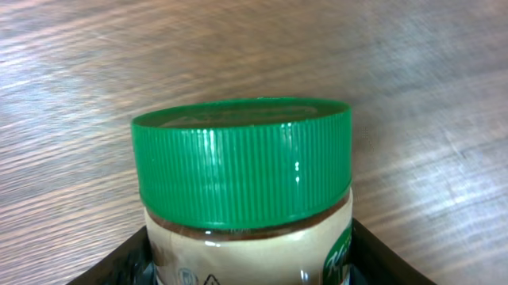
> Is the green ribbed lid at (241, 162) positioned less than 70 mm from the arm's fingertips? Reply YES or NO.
YES
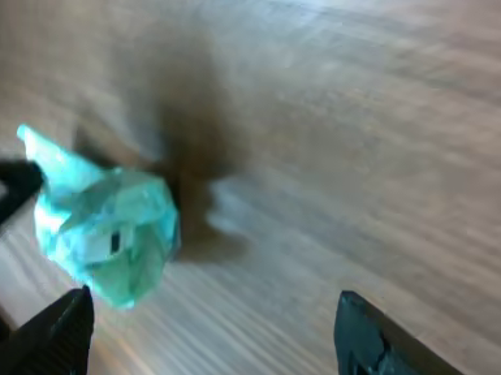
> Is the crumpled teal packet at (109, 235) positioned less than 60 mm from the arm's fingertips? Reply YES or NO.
NO
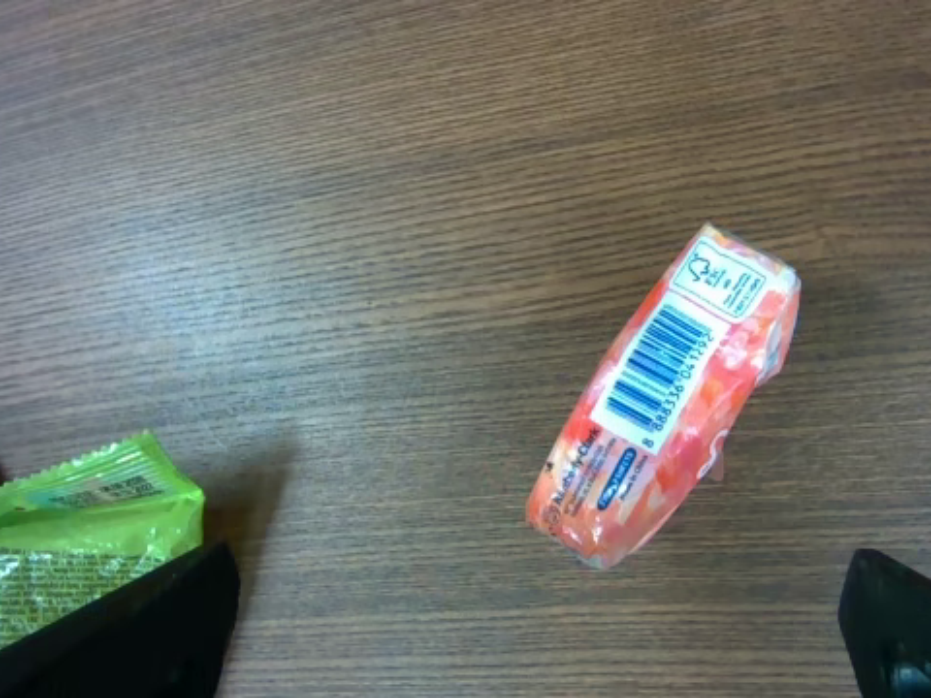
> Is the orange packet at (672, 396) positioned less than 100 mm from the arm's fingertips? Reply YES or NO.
YES
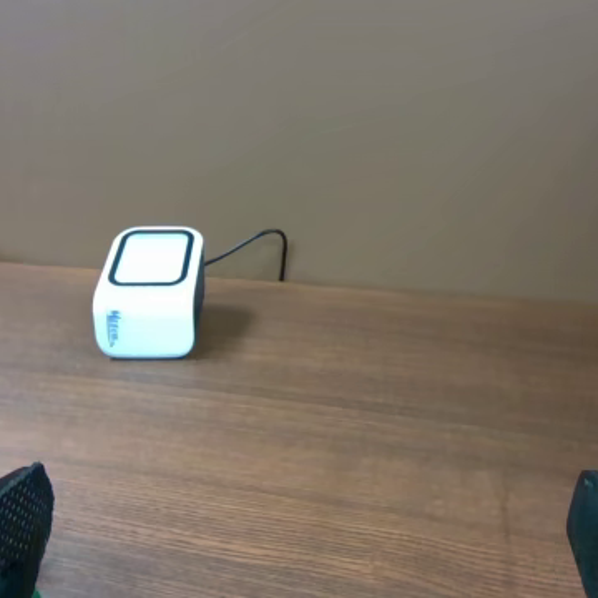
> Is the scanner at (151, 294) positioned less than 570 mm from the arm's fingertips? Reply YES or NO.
YES
